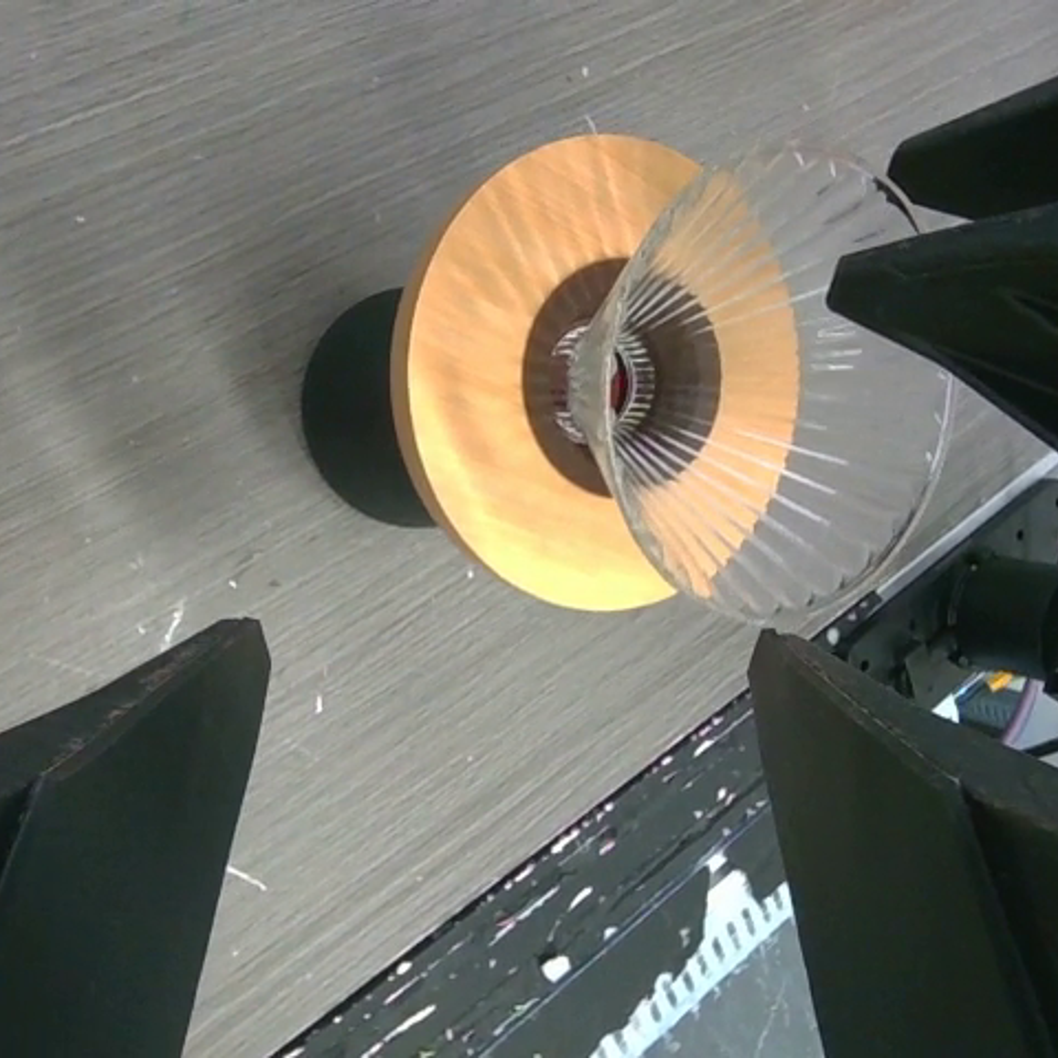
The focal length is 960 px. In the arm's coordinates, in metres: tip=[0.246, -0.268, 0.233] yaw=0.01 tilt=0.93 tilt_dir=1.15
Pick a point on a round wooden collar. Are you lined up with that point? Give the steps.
Round wooden collar: at (541, 236)
Spot straight below the gripper: (207, 555)
Gap right in the picture ≈ 0.048 m
Gap up in the picture ≈ 0.085 m
Picture right, in the arm's axes = (cos(yaw), sin(yaw)) = (cos(0.01), sin(0.01)) = (1.000, 0.010)
Picture up, in the arm's axes = (-sin(yaw), cos(yaw)) = (-0.010, 1.000)
Move = gap right × picture right + gap up × picture up = 0.048 × (1.000, 0.010) + 0.085 × (-0.010, 1.000) = (0.047, 0.085) m
New position = tip + move = (0.246, -0.268) + (0.047, 0.085) = (0.293, -0.183) m
Distance to move = √(0.047² + 0.085²) = 0.097 m
Lined up (within 0.02 m)? 0.097 ≥ 0.02, so no
